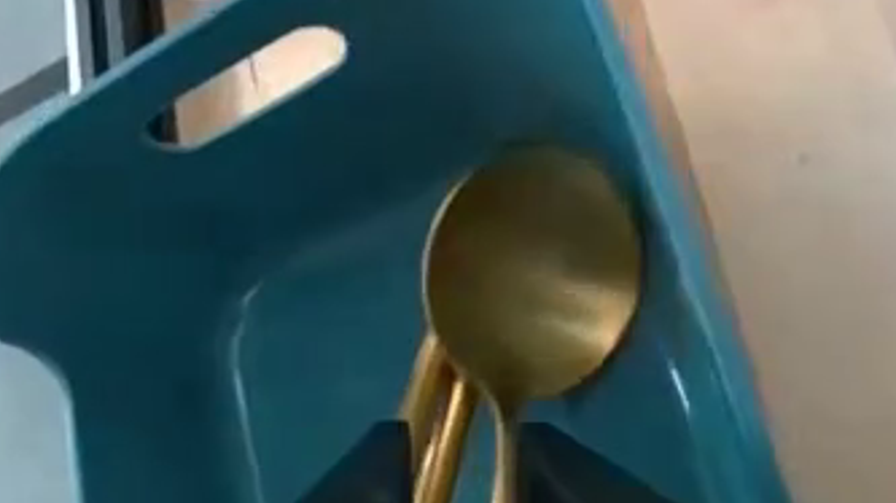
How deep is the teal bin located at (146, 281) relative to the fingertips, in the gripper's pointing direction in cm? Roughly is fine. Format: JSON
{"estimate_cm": 11}

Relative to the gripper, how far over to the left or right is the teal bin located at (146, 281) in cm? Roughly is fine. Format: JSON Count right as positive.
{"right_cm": -7}

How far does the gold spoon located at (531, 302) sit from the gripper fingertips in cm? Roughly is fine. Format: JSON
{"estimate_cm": 7}

